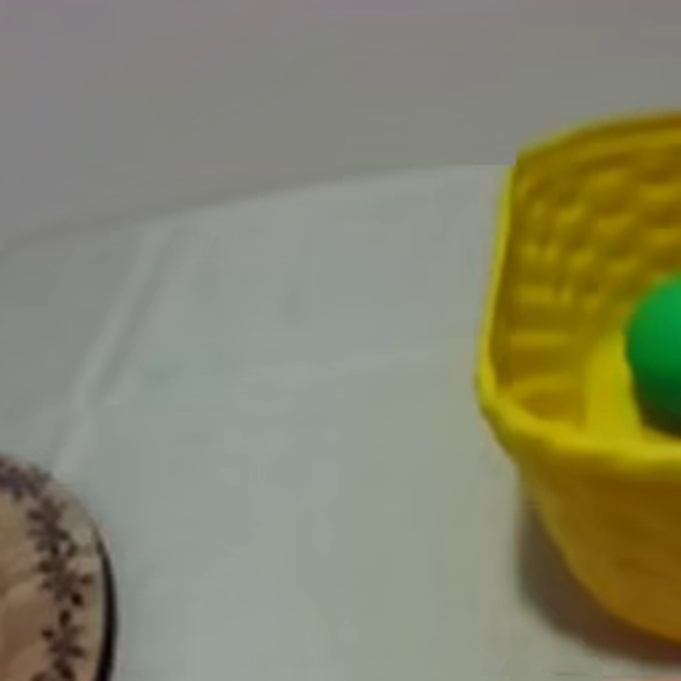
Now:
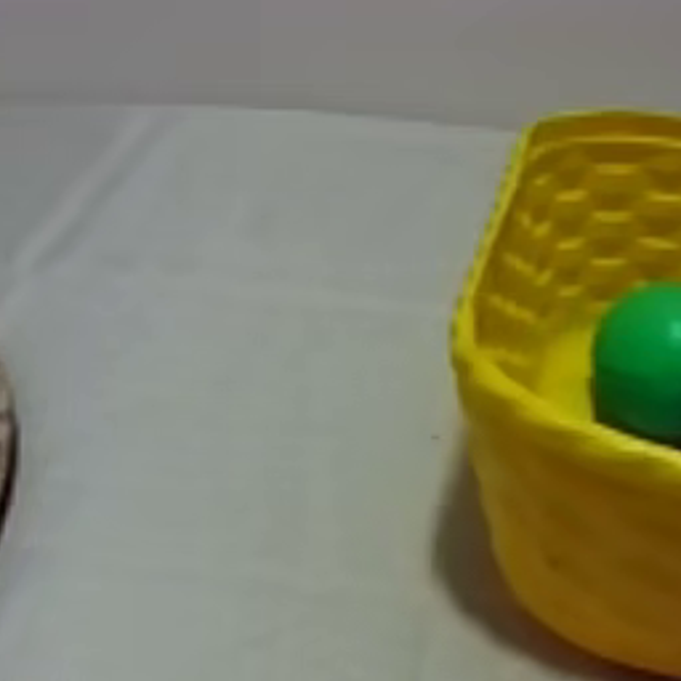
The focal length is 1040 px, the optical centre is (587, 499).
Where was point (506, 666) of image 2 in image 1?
[605, 671]
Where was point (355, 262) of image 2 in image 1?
[388, 321]
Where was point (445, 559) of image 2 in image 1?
[531, 583]
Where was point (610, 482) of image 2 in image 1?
[651, 487]
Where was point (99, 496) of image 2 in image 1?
[197, 601]
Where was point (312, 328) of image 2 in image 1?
[362, 395]
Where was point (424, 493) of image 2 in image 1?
[498, 527]
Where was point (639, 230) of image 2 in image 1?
[645, 227]
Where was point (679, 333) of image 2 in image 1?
out of view
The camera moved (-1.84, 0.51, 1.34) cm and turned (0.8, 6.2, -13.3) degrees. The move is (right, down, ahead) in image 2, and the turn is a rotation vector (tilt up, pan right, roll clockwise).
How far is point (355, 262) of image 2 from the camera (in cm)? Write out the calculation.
Same point in image 1: (388, 321)
Lens distortion: too large to triangulate
Depth ≈ 47.6 cm
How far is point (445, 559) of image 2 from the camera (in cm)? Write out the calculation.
Same point in image 1: (531, 583)
Lens distortion: small
Corrected for the turn = (531, 583) rotated by (-0.8, -6.2, 13.3) degrees = (398, 570)
Disparity in x = 398 - 445 = -47 px
Pixels from centre = 398 - 587 = -189 px
Depth = (focal length · move right - pixels from centre · move ahead) / disparity = (1040 · (-1.84) - (-189) · 1.34) / (-47) = (-1913.6 - (-253.26)) / (-47) = -1660.34 / (-47) = 35.3 cm
